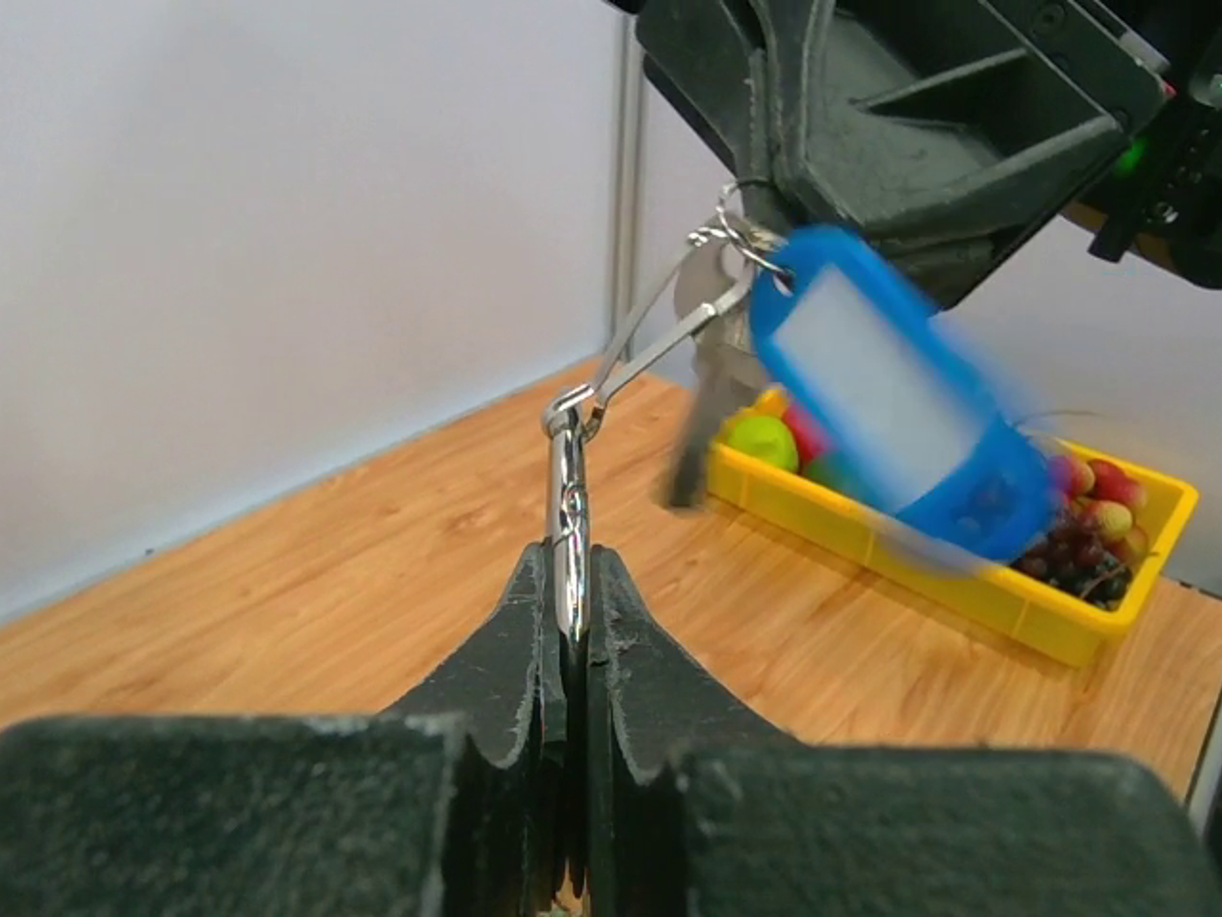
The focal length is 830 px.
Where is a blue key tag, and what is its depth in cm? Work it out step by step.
Pixel: (873, 371)
Opposite edges: (782, 247), (1013, 556)
Apparent span = √((1013 − 782)² + (556 − 247)²) = 386 px
True span ≈ 4.7 cm
Depth = focal length × true span ÷ apparent span = 830 × 4.7 ÷ 386 = 10.1 cm
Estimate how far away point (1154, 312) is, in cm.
69.4
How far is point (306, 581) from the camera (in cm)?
67.7
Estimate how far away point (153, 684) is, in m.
0.579
